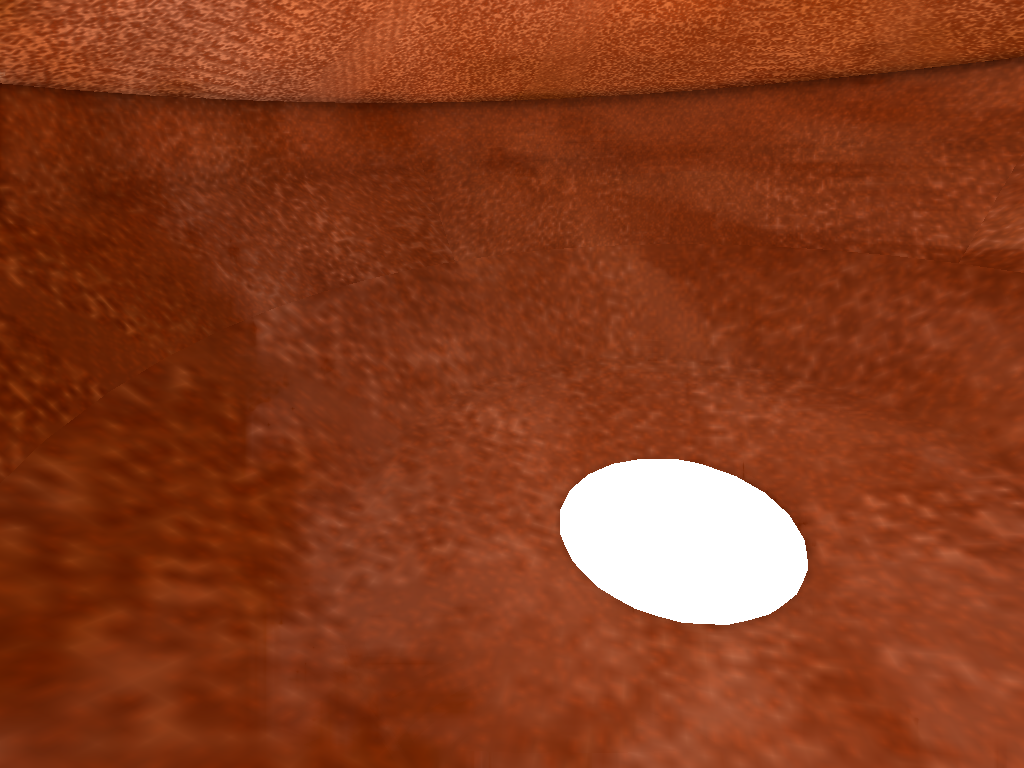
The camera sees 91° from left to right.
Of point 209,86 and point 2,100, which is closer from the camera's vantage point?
point 2,100

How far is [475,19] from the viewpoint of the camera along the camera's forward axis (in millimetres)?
504

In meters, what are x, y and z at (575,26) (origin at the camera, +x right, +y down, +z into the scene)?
(0.069, -0.390, 0.545)

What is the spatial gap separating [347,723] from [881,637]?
0.324 metres

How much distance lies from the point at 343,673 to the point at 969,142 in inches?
32.20

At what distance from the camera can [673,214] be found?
2.426 feet

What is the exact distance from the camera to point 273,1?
38.6 cm

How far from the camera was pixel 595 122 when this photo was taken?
0.746 meters

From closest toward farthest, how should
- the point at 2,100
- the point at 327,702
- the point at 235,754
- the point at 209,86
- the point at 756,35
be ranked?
1. the point at 235,754
2. the point at 327,702
3. the point at 2,100
4. the point at 209,86
5. the point at 756,35

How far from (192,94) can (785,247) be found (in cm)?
71.5

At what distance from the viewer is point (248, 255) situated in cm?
52.6

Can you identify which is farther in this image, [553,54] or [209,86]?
[553,54]

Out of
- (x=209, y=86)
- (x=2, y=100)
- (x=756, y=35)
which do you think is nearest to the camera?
(x=2, y=100)

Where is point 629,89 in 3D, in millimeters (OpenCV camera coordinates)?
(167, -419, 712)

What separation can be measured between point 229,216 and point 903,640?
67.4cm

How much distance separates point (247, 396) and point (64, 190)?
0.704 feet

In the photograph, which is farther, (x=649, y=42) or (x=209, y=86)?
(x=649, y=42)

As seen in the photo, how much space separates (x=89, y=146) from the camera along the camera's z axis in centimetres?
42.1

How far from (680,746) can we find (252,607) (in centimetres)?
24.1

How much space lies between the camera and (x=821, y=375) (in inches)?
22.81

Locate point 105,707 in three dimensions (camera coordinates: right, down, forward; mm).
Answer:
(-155, 123, 190)

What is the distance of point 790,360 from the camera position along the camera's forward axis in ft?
1.988

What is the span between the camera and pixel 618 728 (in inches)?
10.46
